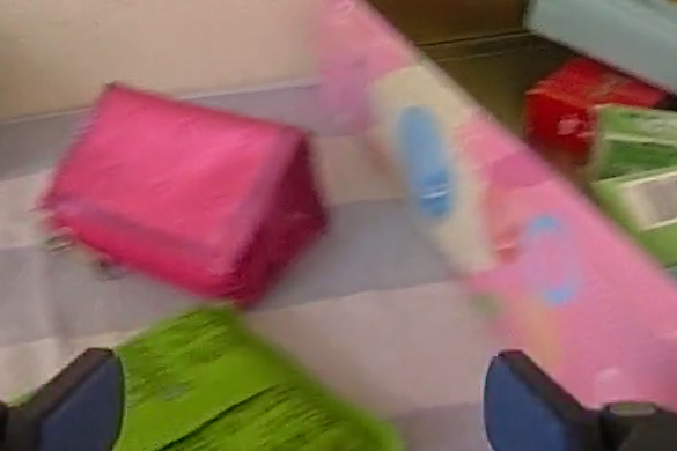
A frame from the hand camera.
Operator: Rotate the picture 90 degrees anticlockwise: which edge, bottom or top, is the pink pouch now closer to?
Robot: bottom
Operator: Suppose you stand behind the camera facing the same way. Which shoulder, left or right, is the pink pouch closer to?
Robot: left
